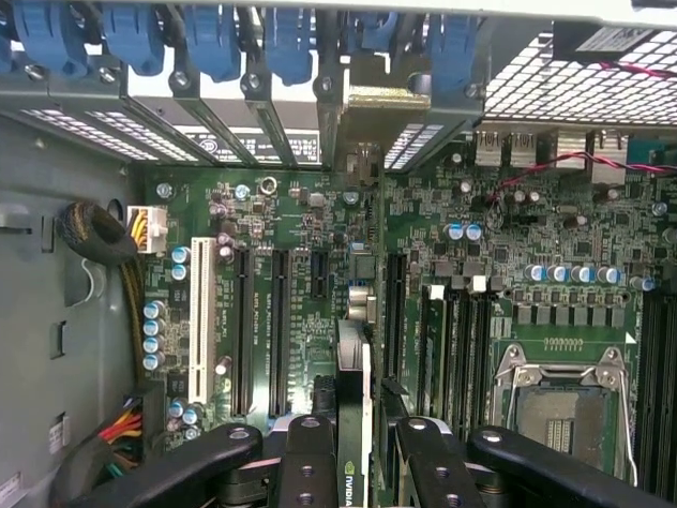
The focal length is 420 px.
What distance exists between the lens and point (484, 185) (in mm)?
228

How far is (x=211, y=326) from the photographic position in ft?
0.729

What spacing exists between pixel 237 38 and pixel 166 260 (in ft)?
0.477

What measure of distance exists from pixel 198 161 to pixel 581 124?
0.185m

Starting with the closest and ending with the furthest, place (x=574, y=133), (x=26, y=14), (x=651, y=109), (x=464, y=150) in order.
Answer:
(x=26, y=14)
(x=651, y=109)
(x=574, y=133)
(x=464, y=150)

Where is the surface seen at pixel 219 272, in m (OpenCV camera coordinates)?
(-0.064, 0.010, 0.226)

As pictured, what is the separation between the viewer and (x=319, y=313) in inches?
9.01

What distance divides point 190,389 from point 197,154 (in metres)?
0.118

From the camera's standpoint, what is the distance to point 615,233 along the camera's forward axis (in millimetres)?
232

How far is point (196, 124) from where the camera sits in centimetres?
14.9

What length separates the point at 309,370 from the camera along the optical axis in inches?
9.02

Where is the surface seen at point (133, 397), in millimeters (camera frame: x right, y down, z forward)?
(-102, 71, 206)

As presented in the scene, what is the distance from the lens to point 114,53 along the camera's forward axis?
10.7 cm

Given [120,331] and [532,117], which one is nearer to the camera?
[532,117]

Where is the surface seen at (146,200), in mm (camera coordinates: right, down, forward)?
(-104, -29, 227)

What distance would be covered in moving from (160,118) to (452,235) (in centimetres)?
14.8

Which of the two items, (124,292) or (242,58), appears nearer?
(242,58)

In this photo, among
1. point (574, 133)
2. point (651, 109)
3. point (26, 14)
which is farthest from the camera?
point (574, 133)

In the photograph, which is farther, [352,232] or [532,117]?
[352,232]

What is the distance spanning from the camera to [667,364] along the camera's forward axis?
0.231 m

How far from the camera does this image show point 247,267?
22.5cm

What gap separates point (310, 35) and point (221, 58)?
2.5cm

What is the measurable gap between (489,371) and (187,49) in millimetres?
209
